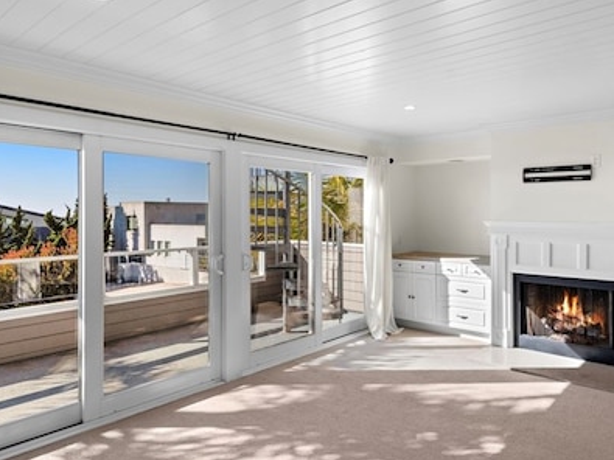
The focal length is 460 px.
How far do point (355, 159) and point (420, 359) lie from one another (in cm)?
231

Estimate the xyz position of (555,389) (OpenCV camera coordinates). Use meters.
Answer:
(2.04, 1.31, 3.51)

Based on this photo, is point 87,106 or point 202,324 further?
point 202,324

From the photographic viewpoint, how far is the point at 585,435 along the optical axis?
274cm

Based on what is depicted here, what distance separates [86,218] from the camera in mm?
3364

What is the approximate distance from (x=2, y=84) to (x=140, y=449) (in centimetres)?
233

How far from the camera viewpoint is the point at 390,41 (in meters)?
2.47

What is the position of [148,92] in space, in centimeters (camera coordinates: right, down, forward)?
(-113, -102, 356)

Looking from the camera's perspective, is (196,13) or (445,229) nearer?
(196,13)

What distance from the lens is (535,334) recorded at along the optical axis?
4.54 metres

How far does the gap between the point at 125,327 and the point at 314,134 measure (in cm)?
249

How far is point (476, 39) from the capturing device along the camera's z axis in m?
2.39

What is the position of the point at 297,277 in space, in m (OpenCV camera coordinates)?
(-0.06, 0.49, 4.86)

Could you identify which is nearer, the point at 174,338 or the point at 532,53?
the point at 532,53

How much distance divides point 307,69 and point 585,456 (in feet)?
9.74

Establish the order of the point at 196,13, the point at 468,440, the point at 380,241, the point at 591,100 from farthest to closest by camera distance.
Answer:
the point at 380,241 → the point at 591,100 → the point at 468,440 → the point at 196,13

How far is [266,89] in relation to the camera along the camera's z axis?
363cm

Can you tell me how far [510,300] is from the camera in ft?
15.2

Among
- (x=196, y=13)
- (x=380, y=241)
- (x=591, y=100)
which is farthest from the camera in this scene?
(x=380, y=241)

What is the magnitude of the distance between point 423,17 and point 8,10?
198 cm

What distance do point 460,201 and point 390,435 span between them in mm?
3664

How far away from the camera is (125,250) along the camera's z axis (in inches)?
143

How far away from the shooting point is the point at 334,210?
542 centimetres
